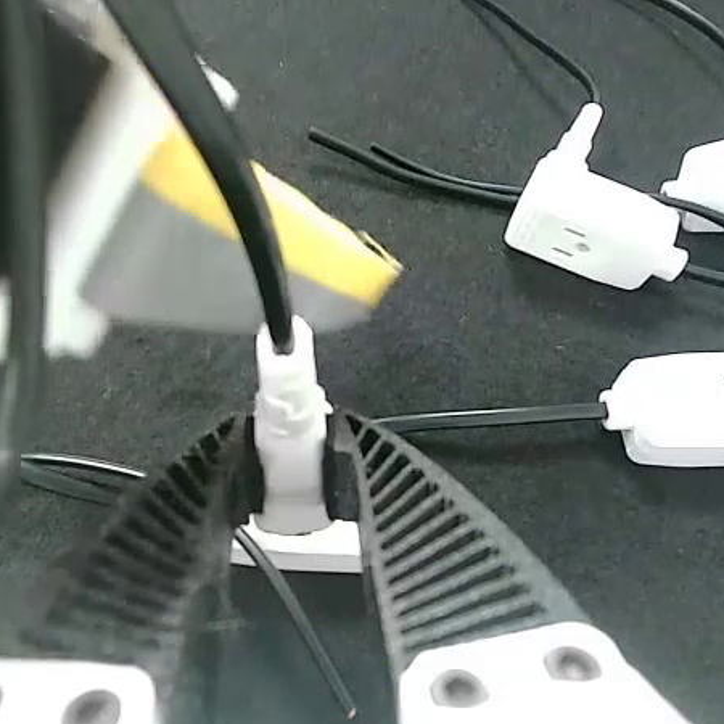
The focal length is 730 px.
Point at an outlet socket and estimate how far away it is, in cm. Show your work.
Position in the image: (718, 406)
Opposite edges: (708, 353), (711, 466)
Size in the image = √((711 - 708)² + (466 - 353)²) = 113 px
Physical size ≈ 3.2 cm
Depth = focal length · physical size / size in the image = 730 · 3.2 / 113 = 20.7 cm
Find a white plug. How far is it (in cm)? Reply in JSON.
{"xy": [292, 465], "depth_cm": 12.2}
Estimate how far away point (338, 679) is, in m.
0.177
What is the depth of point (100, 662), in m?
0.078
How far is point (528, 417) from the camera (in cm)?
21.0
